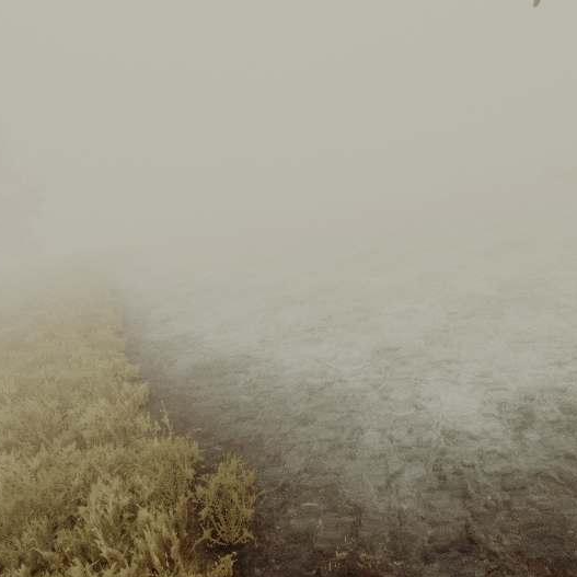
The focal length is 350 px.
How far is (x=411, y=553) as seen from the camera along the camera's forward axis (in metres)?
2.95

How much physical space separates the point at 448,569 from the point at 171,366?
569 centimetres

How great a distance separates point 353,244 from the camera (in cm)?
2031

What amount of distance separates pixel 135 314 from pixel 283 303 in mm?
5006

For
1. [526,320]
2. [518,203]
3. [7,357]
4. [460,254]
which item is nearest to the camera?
[526,320]

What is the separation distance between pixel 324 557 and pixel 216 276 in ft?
46.0

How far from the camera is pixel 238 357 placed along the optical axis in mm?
7146

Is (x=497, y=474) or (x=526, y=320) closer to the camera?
(x=497, y=474)

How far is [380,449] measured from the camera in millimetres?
4136

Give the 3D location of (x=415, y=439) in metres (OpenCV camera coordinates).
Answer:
(1.48, 1.76, 4.21)

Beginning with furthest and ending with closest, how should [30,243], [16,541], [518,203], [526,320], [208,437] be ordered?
[30,243], [518,203], [526,320], [208,437], [16,541]

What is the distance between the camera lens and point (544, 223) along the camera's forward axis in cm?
1725

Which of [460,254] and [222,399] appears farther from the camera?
[460,254]

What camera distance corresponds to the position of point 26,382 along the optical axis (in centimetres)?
637

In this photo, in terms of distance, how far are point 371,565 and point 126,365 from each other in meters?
5.59

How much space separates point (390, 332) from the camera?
7.37 meters

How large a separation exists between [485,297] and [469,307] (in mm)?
856

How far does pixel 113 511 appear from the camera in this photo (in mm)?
3392

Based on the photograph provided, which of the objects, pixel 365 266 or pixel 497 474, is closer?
pixel 497 474
